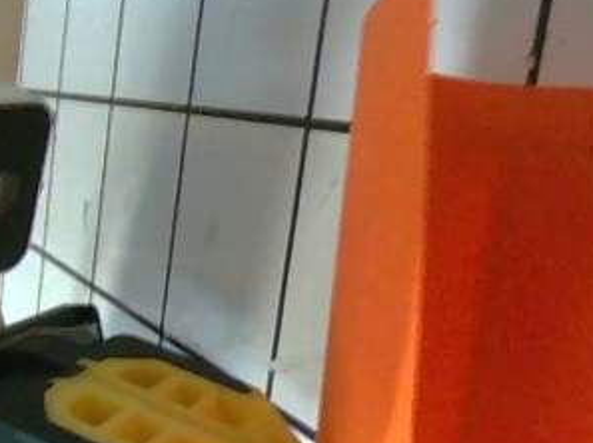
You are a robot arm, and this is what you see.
Check whether point <580, 94> lies at a greater depth than point <482, 26>.
Options: No | Yes
No

How far is point <444, 226> from point <90, 200>?
Options: 214 mm | 306 mm
306 mm

Quick one: point <444, 226> or point <244, 16>, which is farther out from the camera?
Options: point <244, 16> | point <444, 226>
point <244, 16>

